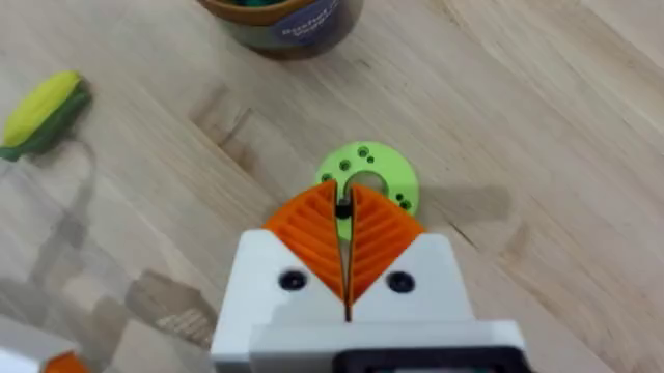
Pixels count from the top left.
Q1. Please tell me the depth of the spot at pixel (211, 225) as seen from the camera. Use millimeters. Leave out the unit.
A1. 338

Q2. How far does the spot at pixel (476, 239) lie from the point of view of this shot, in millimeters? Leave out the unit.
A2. 332

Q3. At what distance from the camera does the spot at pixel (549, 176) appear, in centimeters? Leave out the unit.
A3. 33.2

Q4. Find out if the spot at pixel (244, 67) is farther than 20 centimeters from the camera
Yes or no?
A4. yes

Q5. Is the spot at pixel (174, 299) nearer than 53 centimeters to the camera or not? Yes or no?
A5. yes

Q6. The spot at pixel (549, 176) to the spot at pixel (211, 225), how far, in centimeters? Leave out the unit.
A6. 30.1

